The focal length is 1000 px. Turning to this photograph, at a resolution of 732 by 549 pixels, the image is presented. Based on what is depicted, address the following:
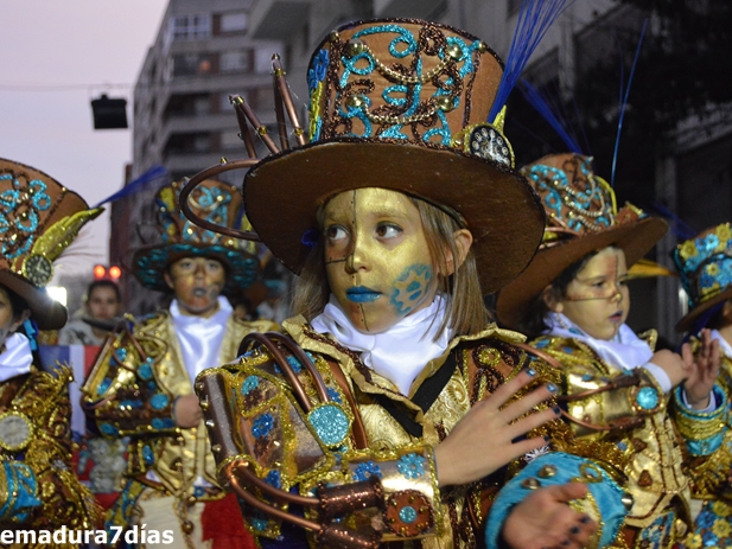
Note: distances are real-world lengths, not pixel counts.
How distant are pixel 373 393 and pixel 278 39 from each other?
29.9 metres

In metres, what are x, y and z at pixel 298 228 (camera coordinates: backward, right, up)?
(-3.19, -0.22, 0.15)

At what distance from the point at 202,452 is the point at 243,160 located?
3212 millimetres

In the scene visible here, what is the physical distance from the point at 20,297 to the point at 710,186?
369 inches

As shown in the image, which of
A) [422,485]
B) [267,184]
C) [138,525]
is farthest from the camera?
[138,525]

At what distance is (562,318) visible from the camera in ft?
16.4

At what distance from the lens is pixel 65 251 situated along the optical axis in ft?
17.2

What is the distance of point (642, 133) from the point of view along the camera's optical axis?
426 inches

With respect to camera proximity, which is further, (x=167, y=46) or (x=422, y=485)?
(x=167, y=46)

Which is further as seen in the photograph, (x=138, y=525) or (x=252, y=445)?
(x=138, y=525)

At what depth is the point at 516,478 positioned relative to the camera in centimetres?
265

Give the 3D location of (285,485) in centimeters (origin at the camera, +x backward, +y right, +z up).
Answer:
(-245, -20, -52)

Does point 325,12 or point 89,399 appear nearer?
point 89,399

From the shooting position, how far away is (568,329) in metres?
4.91

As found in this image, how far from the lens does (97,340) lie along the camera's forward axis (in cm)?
882

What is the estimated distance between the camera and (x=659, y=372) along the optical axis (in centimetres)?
456

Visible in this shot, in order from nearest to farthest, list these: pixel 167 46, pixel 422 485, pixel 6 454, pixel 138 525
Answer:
pixel 422 485, pixel 6 454, pixel 138 525, pixel 167 46

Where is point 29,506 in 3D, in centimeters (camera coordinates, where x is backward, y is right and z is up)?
(-448, -151, -105)

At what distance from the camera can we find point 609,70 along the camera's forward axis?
10299 millimetres

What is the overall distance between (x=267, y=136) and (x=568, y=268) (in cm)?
225

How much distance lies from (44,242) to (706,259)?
3.67m

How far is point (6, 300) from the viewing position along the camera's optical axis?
4848mm

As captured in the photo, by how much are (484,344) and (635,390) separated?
153cm
